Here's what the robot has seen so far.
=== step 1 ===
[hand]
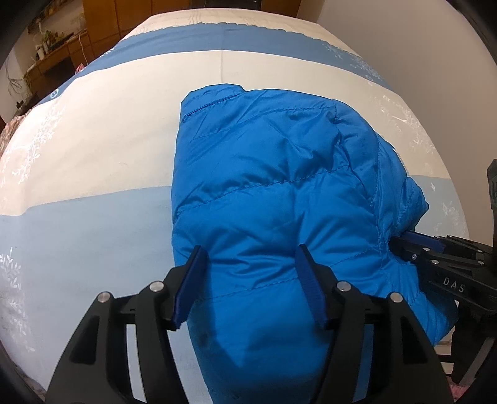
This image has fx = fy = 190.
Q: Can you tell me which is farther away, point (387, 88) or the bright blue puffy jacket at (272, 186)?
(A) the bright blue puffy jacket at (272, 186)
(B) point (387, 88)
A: (B) point (387, 88)
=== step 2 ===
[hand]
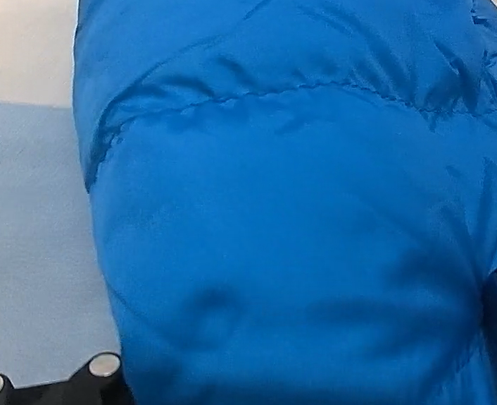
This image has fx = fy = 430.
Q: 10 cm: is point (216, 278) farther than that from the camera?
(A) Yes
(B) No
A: (B) No
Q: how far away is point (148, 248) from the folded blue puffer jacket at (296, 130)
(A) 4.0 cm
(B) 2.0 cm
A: (A) 4.0 cm
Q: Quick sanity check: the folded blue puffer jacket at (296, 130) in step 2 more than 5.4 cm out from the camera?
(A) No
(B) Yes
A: (B) Yes
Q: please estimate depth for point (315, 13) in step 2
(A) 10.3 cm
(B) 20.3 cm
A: (A) 10.3 cm
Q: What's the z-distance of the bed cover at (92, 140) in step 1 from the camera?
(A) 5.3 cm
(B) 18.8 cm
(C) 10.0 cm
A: (B) 18.8 cm
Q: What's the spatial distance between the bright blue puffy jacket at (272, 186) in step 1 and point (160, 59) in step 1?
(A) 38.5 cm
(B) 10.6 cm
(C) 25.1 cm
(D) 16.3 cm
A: (A) 38.5 cm
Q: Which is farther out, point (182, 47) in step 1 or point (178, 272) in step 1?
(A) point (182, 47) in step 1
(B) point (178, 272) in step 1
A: (A) point (182, 47) in step 1
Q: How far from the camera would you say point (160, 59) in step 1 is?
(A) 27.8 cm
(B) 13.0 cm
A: (A) 27.8 cm
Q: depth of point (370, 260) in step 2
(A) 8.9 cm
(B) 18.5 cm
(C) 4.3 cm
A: (A) 8.9 cm
